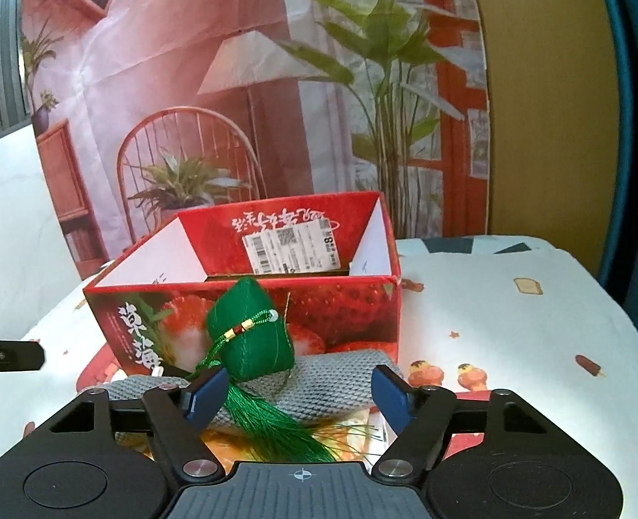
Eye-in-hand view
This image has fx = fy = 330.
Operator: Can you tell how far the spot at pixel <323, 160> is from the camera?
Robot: 705 mm
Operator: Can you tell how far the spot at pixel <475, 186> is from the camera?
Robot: 668 mm
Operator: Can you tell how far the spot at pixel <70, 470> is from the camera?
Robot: 40 mm
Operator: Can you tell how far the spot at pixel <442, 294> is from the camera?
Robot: 437 mm
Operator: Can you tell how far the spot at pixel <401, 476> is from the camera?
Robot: 51 mm
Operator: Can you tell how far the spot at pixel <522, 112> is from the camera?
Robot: 553 mm
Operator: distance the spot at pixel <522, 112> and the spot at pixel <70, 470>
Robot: 787 mm
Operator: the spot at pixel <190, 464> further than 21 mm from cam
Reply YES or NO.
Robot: YES
